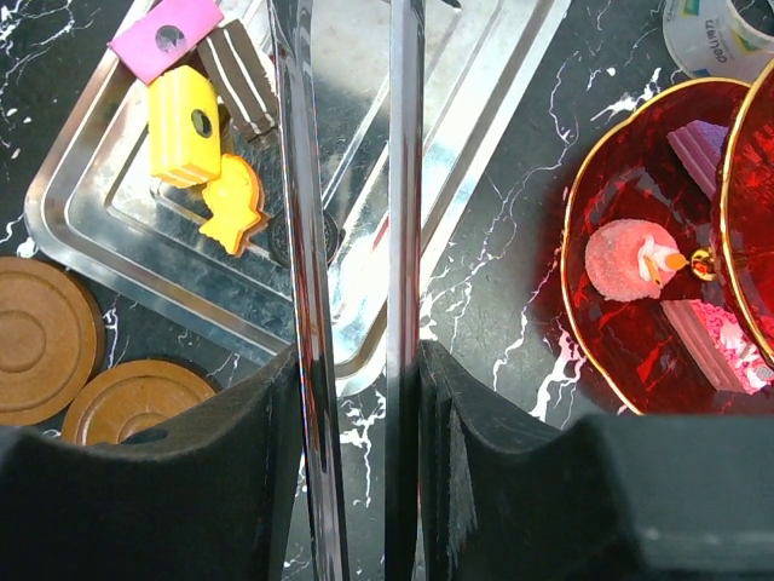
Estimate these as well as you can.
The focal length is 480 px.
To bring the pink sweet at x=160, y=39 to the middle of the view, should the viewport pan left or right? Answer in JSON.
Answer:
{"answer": "left"}
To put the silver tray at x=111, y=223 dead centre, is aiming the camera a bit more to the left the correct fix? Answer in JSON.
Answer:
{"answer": "yes"}
